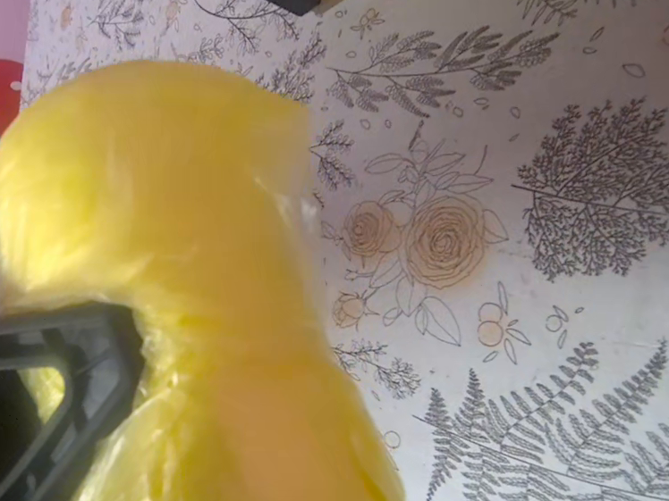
Between the point at [96, 319] and the point at [424, 329], the more distant from the lens is the point at [424, 329].
Between the point at [35, 78] and the point at [86, 239], the more distant from the lens is the point at [35, 78].
Between the point at [11, 4] and the point at [91, 240], the more distant from the lens is the point at [11, 4].
A straight line from the point at [11, 4] to the point at [35, 78] would be 0.126 m long.
The range from the camera to the point at [408, 263] is 0.316 m.
Measured in 3D, the distance from the point at [91, 240] to the point at [408, 263] is 0.234 m.
Measured point to point, the point at [424, 329] and the point at [96, 319] are 0.231 m apart.
